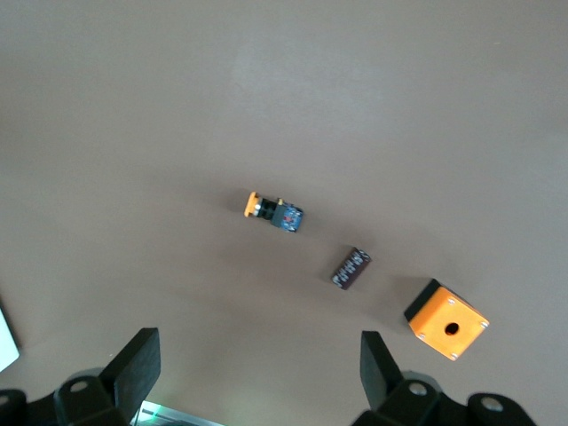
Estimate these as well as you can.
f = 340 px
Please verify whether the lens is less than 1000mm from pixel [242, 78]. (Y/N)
Y.
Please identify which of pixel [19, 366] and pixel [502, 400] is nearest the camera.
Pixel [502, 400].
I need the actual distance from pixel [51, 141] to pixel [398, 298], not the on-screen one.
579mm.
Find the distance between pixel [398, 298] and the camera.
541mm.
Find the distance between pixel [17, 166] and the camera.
516mm.
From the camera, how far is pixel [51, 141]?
505mm.
